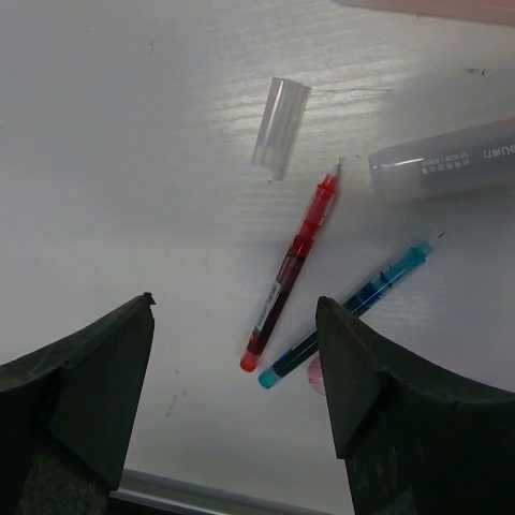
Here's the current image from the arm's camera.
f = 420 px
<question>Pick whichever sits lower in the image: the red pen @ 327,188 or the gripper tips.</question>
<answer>The gripper tips are lower in the image.</answer>
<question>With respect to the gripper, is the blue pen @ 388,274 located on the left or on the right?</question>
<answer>With respect to the fingers, the blue pen @ 388,274 is located on the right.</answer>
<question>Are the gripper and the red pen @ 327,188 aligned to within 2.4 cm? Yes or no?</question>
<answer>no</answer>
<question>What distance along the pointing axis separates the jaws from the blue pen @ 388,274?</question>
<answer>For the fingertips to be even with the blue pen @ 388,274, the arm must advance 35 mm.</answer>
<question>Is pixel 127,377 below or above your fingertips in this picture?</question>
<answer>Pixel 127,377 appears below the fingertips in the picture.</answer>
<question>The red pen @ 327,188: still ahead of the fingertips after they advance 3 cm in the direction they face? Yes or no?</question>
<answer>yes</answer>
